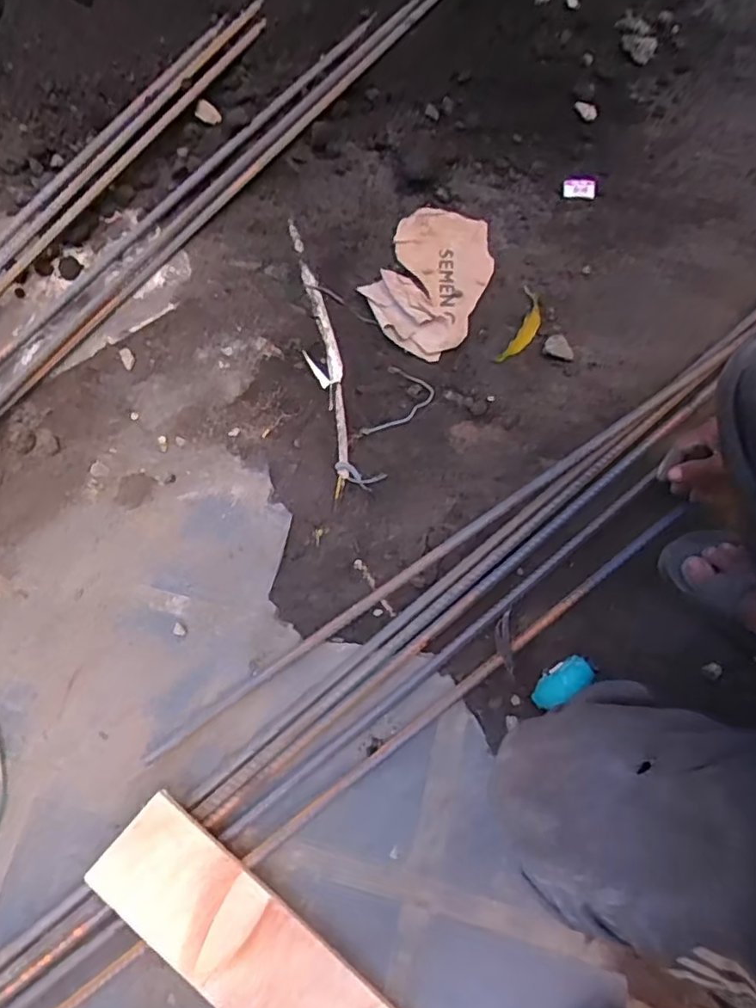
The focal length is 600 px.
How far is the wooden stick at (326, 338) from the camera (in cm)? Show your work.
Endpoints: (293, 221), (341, 490)
True span: about 35.8 cm
Span in the image = sqrt((341 - 293)^2 + (490 - 221)^2) = 273 px
Depth = focal length * true span / span in the image = 600 * 35.8 / 273 = 78.7 cm
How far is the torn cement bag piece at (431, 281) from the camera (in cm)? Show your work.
Endpoints: (482, 220), (400, 349)
True span: about 20.9 cm
Span in the image = sqrt((482 - 400)^2 + (349 - 220)^2) = 153 px
Depth = focal length * true span / span in the image = 600 * 20.9 / 153 = 82.0 cm
